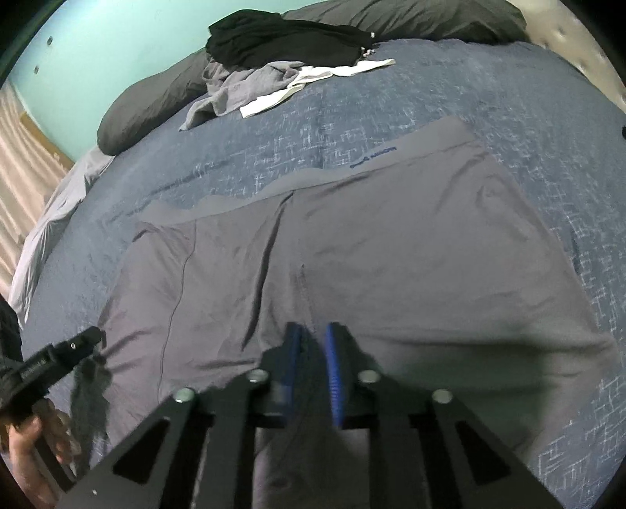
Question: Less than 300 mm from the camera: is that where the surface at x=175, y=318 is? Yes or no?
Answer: yes

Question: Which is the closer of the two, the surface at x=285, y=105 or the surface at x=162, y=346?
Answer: the surface at x=162, y=346

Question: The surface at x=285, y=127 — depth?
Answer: around 251 mm

